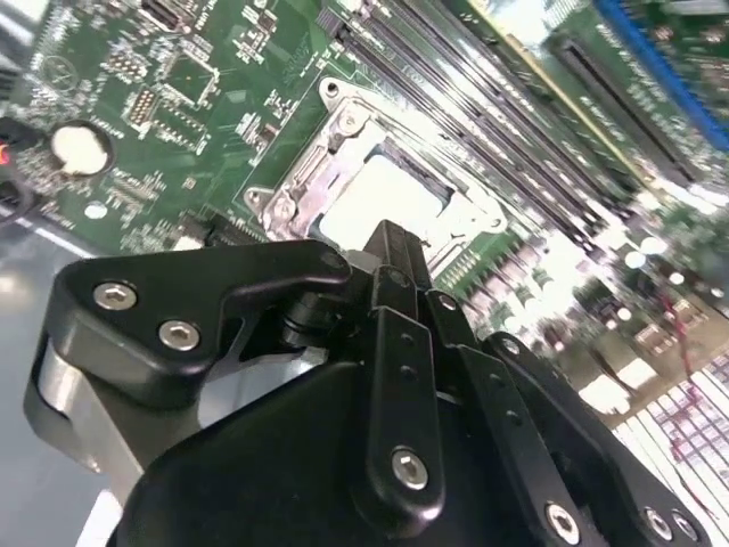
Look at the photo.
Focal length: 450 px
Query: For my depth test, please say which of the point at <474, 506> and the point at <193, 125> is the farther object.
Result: point at <193, 125>
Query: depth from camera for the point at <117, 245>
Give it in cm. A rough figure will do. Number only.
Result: 21
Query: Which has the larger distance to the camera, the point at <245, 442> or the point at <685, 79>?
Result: point at <685, 79>
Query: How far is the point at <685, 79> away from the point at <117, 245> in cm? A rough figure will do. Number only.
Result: 25
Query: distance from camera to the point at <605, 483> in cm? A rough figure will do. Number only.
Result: 9
